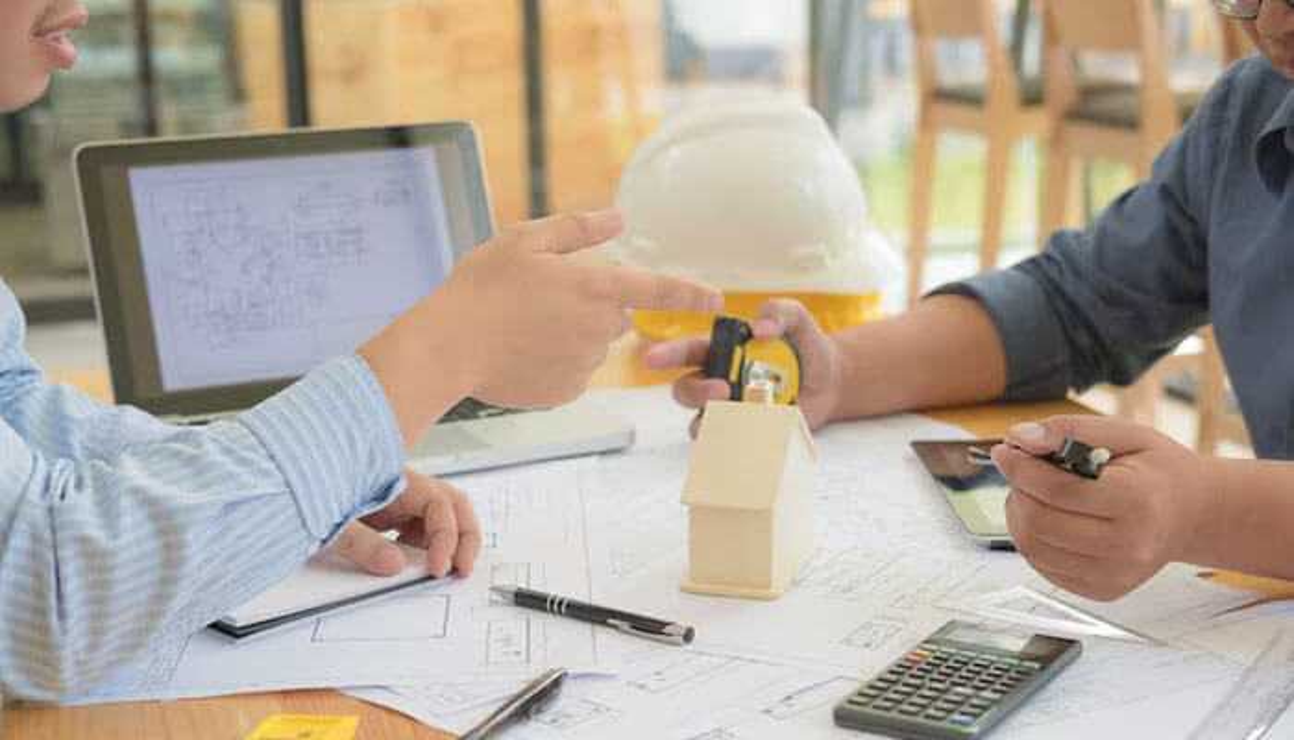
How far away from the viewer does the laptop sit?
roughly 172 centimetres
